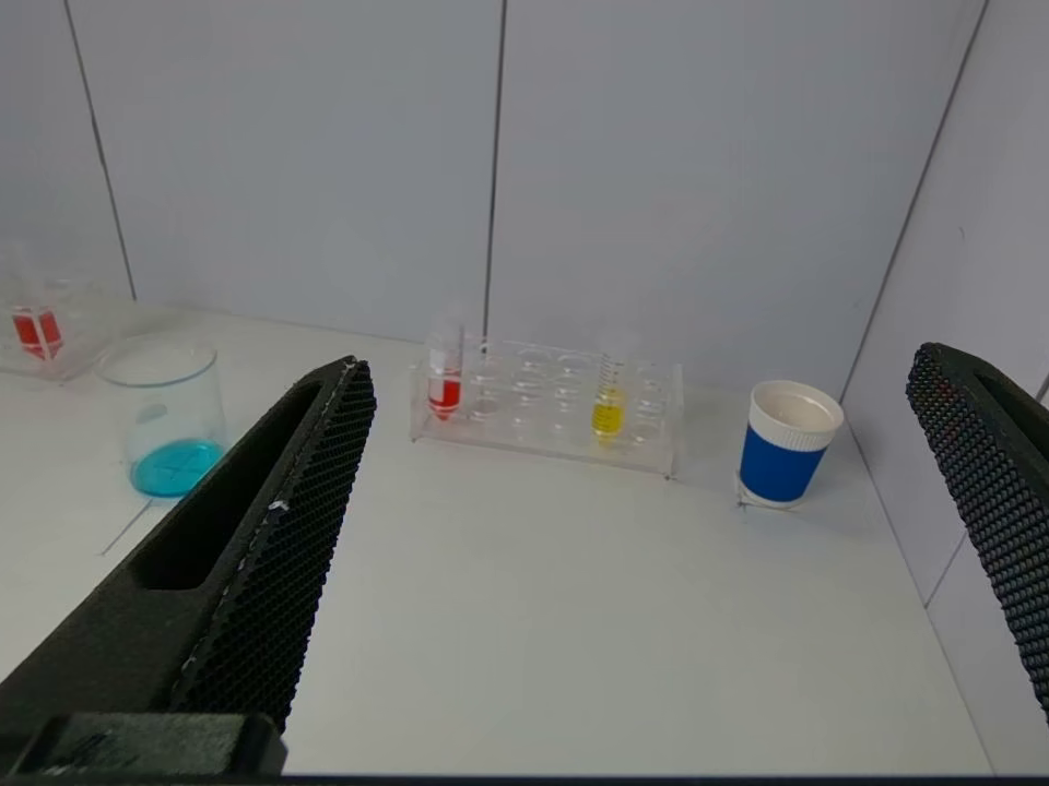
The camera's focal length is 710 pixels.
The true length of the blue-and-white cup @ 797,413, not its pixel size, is 0.108 metres.
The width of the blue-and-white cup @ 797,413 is 0.064 metres.
